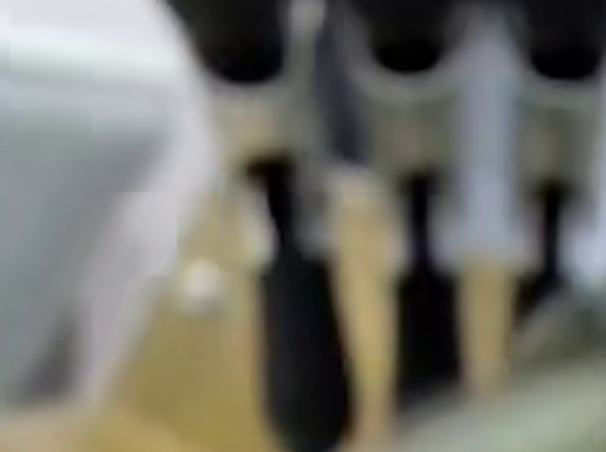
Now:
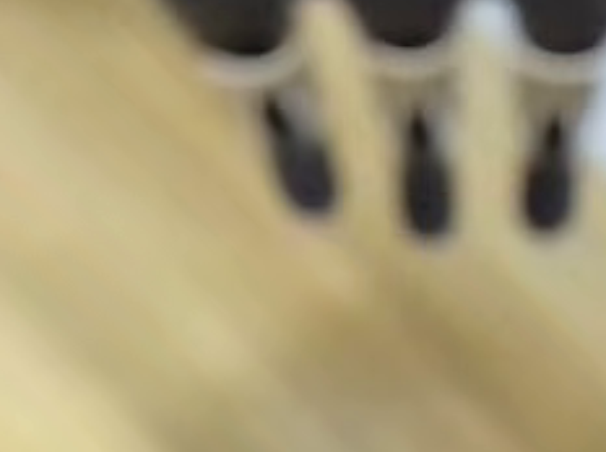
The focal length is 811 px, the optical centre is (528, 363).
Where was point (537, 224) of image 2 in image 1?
moved
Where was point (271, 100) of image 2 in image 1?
on the gripper
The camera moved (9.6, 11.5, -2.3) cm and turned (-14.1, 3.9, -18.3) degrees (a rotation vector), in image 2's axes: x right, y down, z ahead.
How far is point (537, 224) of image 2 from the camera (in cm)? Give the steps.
In image 1: it moved, so can't triangulate
Depth by eye ≈ 16.1 cm
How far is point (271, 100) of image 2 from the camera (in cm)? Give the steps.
In image 1: it moves with the camera, so can't triangulate
Depth by eye ≈ 12.3 cm
